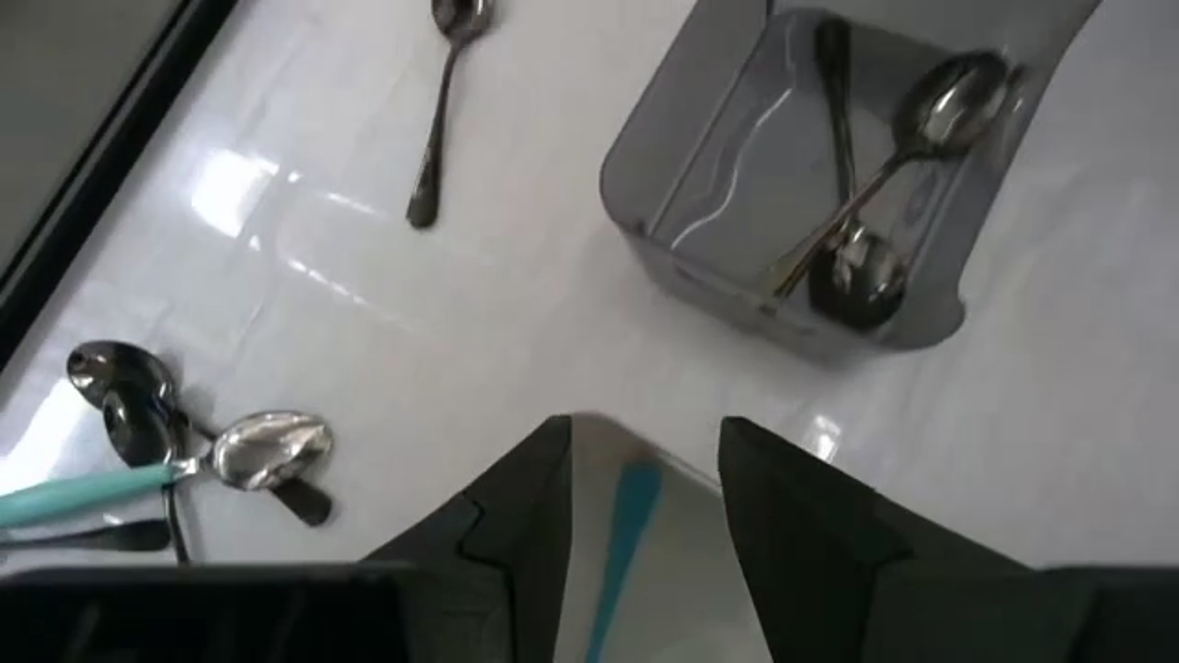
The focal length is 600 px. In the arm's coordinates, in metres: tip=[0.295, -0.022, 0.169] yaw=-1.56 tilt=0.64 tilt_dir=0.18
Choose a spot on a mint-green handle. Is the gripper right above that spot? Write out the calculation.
Mint-green handle: at (50, 500)
Where the gripper would land: (666, 480)
Error right in the image ≈ -0.330 m
Error up in the image ≈ -0.007 m
Image right, in the arm's axes = (cos(yaw), sin(yaw)) = (cos(-1.56), sin(-1.56)) = (0.011, -1.000)
Image up, in the arm's axes = (-sin(yaw), cos(yaw)) = (1.000, 0.011)
Move = error right × image right + error up × image up = -0.330 × (0.011, -1.000) + (-0.007) × (1.000, 0.011) = (-0.011, 0.330) m
Target = tip + move = (0.295, -0.022) + (-0.011, 0.330) = (0.284, 0.308) m
Distance to move = √((-0.011)² + 0.330²) = 0.330 m
Lined up (within 0.02 m)? 0.330 ≥ 0.02, so no
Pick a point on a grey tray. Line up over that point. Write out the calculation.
Grey tray: at (719, 172)
Where the gripper would land: (666, 480)
Error right in the image ≈ 0.033 m
Error up in the image ≈ 0.154 m
Image right, in the arm's axes = (cos(yaw), sin(yaw)) = (cos(-1.56), sin(-1.56)) = (0.011, -1.000)
Image up, in the arm's axes = (-sin(yaw), cos(yaw)) = (1.000, 0.011)
Move = error right × image right + error up × image up = 0.033 × (0.011, -1.000) + 0.154 × (1.000, 0.011) = (0.154, -0.031) m
Target = tip + move = (0.295, -0.022) + (0.154, -0.031) = (0.449, -0.053) m
Distance to move = √(0.154² + (-0.031)²) = 0.157 m
Lined up already (within 0.02 m)? 0.157 ≥ 0.02, so no
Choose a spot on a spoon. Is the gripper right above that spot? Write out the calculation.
Spoon: at (947, 111)
Where the gripper would land: (666, 480)
Error right in the image ≈ 0.141 m
Error up in the image ≈ 0.170 m
Image right, in the arm's axes = (cos(yaw), sin(yaw)) = (cos(-1.56), sin(-1.56)) = (0.011, -1.000)
Image up, in the arm's axes = (-sin(yaw), cos(yaw)) = (1.000, 0.011)
Move = error right × image right + error up × image up = 0.141 × (0.011, -1.000) + 0.170 × (1.000, 0.011) = (0.172, -0.139) m
Target = tip + move = (0.295, -0.022) + (0.172, -0.139) = (0.467, -0.161) m
Distance to move = √(0.172² + (-0.139)²) = 0.221 m
Lined up (within 0.02 m)? 0.221 ≥ 0.02, so no
